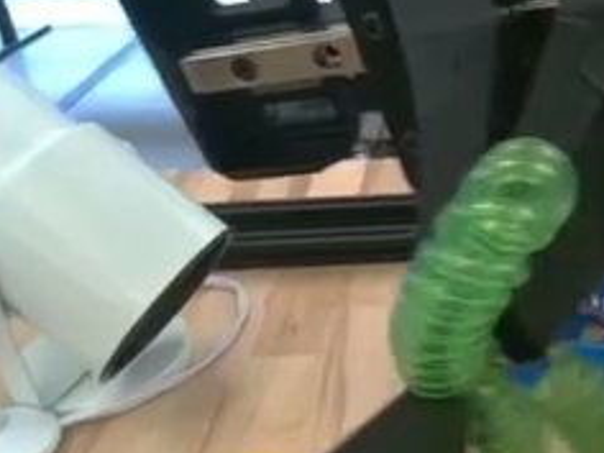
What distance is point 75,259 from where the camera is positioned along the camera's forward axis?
441mm

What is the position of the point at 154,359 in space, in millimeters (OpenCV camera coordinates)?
(-83, 79, 521)

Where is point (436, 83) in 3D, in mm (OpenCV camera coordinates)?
(20, -21, 123)

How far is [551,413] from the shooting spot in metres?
0.100

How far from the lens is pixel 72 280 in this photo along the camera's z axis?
44.1cm

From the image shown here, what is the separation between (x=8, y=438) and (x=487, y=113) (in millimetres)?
406

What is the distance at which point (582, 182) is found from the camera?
0.105 m

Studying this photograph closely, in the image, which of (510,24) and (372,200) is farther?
(372,200)

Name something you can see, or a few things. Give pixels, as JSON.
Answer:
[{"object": "green coiled band", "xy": [456, 305]}]

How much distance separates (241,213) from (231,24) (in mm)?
485

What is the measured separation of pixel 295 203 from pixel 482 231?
579 mm

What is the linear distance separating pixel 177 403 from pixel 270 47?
349mm

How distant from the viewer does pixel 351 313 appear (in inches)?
21.73

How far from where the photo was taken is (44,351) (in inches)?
19.56

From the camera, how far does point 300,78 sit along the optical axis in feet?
0.592

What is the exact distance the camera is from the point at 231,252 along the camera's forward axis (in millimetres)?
628

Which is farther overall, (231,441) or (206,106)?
(231,441)

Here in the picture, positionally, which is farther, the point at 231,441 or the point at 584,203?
the point at 231,441
